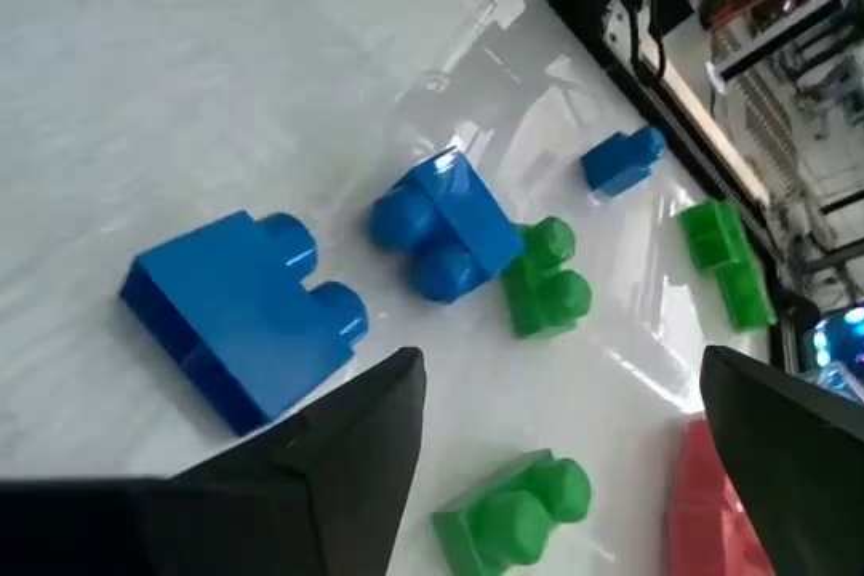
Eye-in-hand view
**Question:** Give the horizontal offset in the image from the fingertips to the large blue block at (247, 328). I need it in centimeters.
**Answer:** 9.4 cm to the left

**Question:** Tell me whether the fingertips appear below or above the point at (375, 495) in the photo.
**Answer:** above

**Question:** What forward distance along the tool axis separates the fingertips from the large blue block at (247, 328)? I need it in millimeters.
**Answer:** 56 mm

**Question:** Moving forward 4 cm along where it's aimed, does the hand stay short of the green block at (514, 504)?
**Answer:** yes

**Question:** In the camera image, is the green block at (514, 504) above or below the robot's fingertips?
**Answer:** below

